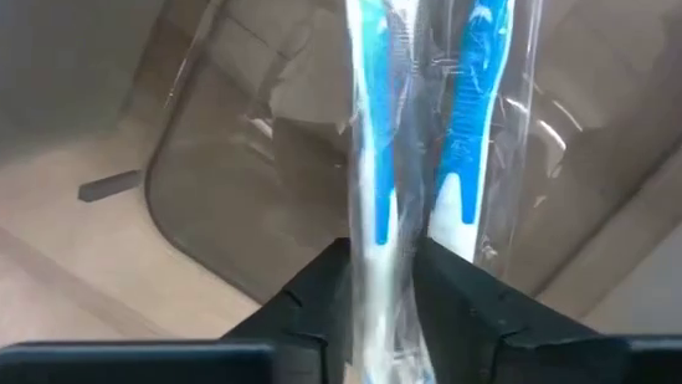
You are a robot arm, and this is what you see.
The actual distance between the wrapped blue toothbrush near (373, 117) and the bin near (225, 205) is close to 6.0 cm.
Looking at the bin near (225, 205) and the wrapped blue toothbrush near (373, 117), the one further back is the bin.
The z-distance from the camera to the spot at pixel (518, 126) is 10.0 cm.
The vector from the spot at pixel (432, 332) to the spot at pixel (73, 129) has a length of 12.7 cm.
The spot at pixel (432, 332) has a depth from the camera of 8.9 cm.
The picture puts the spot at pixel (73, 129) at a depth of 13.3 cm.
